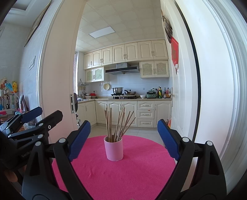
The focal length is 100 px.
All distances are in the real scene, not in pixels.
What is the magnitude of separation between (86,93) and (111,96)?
0.872m

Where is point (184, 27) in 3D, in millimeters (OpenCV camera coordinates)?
(340, -387, 359)

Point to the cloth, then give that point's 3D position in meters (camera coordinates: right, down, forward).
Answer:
(123,172), at (-0.004, 0.288, 0.269)

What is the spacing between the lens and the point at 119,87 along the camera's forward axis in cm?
267.7

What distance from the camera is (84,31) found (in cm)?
152.3

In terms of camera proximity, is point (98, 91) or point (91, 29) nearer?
point (91, 29)

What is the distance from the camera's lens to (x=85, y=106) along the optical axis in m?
2.063

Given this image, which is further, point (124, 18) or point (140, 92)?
point (140, 92)

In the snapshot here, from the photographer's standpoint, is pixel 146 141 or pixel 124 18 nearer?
pixel 146 141

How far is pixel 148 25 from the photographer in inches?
56.46

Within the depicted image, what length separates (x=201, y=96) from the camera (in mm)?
347

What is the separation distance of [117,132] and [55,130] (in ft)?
1.225

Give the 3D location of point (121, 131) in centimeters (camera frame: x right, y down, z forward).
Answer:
(-1.4, 15.5, 39.1)

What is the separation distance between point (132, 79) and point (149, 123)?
1.234 m

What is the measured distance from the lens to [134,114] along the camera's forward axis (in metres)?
2.148

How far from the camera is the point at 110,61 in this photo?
240.3 centimetres

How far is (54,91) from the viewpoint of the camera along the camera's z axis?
44.4 centimetres

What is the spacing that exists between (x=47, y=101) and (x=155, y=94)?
2.061m
